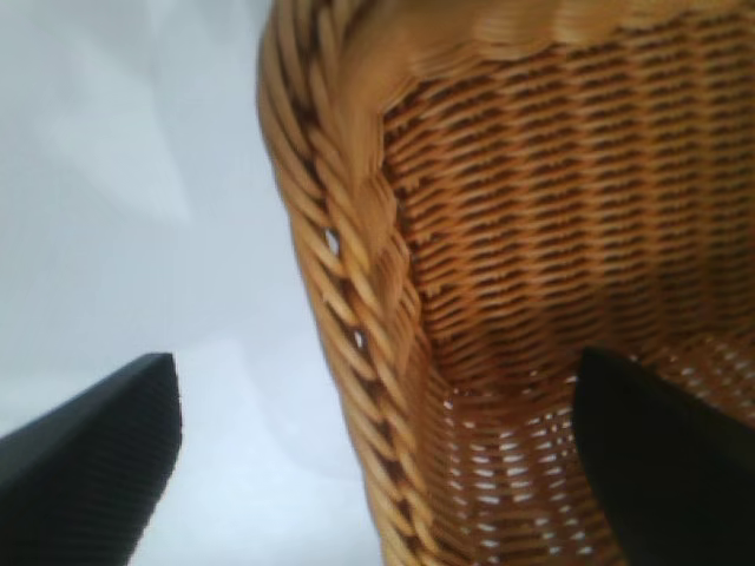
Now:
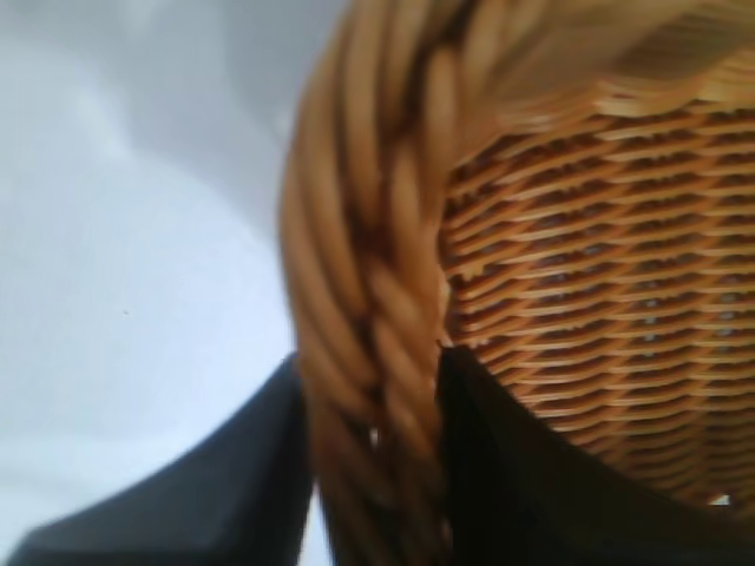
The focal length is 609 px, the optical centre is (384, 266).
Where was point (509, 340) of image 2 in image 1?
[445, 236]
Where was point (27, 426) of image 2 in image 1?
[99, 334]
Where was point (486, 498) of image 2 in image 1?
on the gripper
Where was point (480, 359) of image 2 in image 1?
[425, 251]
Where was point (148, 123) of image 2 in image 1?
[169, 99]
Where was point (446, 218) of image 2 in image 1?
[387, 146]
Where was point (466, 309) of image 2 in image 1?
[410, 213]
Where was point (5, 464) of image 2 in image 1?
[84, 364]
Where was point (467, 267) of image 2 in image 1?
[407, 180]
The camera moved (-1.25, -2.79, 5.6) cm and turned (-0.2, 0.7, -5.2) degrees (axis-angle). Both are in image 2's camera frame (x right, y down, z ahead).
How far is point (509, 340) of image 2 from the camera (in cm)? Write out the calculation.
Same point in image 1: (445, 236)
Lens distortion: small
Without the rotation = (445, 236) rotated by (0.2, -0.7, 5.2) degrees = (440, 239)
Shift in y = 239 - 340 = -101 px
Pixels from centre = 239 - 266 = -27 px
Depth = (focal length * move down - pixels from centre * move ahead) / shift = (609 * (-2.79) - (-27) * 5.6) / (-101) = (-1699.11 - (-151.2)) / (-101) = -1547.91 / (-101) = 15.3 cm
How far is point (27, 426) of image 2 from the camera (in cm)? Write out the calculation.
Same point in image 1: (99, 334)
Lens distortion: small
Without the rotation = (99, 334) rotated by (0.2, -0.7, 5.2) degrees = (85, 306)
Shift in y = 306 - 426 = -120 px
Pixels from centre = 306 - 266 = 40 px
Depth = (focal length * move down - pixels from centre * move ahead) / shift = (609 * (-2.79) - 40 * 5.6) / (-120) = (-1699.11 - 224) / (-120) = -1923.11 / (-120) = 16.0 cm
